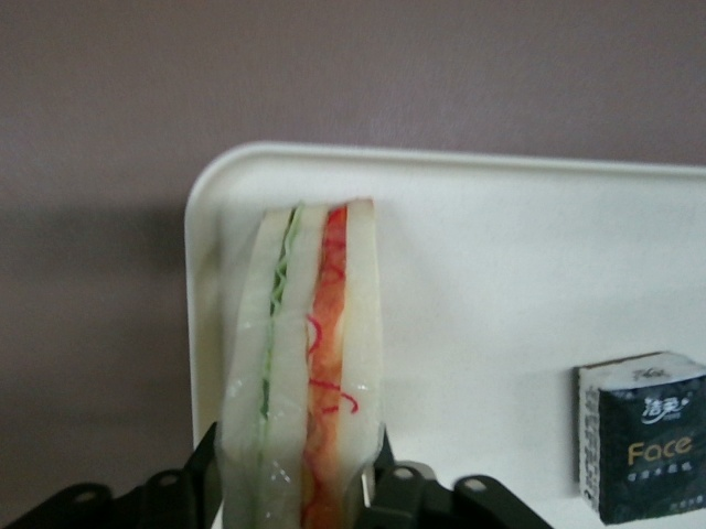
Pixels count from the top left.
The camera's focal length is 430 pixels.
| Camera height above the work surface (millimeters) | 189 |
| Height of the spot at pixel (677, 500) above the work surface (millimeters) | 33 |
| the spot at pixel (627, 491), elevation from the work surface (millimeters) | 34 |
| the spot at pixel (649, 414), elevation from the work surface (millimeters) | 35 |
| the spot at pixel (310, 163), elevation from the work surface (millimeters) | 0 |
